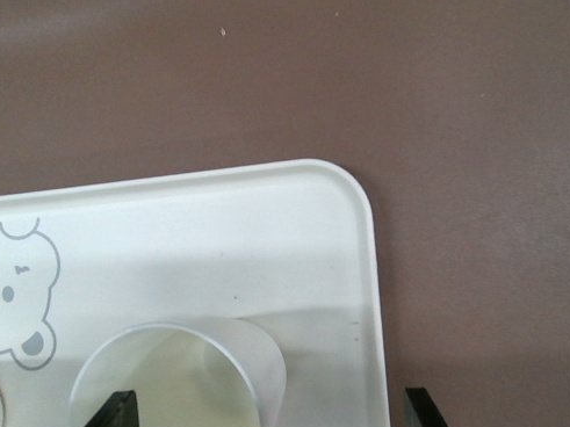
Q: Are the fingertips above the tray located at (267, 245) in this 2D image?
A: no
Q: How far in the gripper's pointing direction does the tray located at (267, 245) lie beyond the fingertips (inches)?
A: 3 inches
